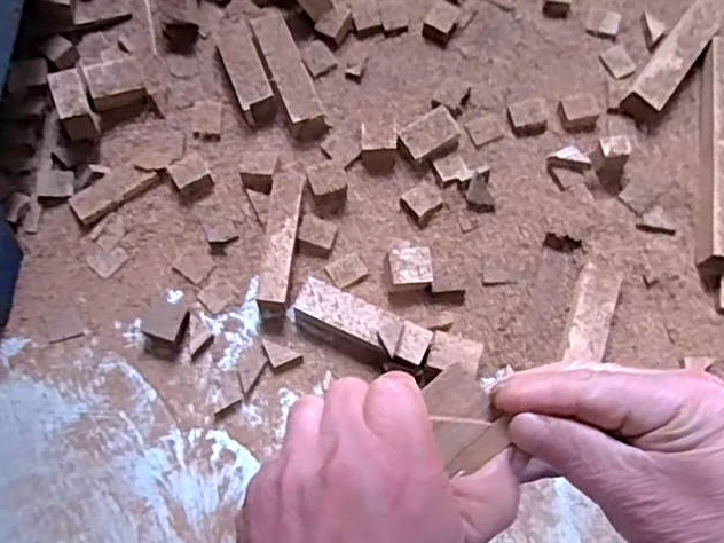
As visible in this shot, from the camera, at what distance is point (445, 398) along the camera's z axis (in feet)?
0.91

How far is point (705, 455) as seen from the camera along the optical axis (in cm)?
22.7

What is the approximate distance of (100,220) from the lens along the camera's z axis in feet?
2.16

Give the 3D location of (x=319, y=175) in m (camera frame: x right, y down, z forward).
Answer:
(-0.043, -0.092, 0.660)

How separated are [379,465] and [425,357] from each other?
1.252ft

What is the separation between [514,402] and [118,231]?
51.5 cm

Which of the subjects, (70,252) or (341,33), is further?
(341,33)

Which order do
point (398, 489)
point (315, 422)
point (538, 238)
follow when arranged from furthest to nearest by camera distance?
point (538, 238) > point (315, 422) > point (398, 489)

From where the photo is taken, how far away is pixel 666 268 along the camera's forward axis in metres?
0.67

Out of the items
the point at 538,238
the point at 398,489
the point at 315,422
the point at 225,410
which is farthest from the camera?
the point at 538,238

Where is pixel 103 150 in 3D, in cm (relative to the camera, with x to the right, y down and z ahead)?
(-27.0, -12.3, 68.8)

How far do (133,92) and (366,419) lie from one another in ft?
1.82

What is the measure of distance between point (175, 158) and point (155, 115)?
65 mm

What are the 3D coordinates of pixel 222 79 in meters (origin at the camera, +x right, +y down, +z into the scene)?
(-0.150, -0.203, 0.721)

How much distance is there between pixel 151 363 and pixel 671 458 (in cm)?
50.6

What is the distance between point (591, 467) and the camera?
23.9 cm

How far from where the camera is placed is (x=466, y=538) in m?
0.24

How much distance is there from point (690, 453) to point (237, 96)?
58.3 cm

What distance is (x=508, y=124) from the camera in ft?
2.35

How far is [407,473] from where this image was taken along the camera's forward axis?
9.35 inches

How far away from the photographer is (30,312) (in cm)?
62.8

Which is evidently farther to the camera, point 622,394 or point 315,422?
point 315,422

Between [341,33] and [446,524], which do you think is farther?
[341,33]
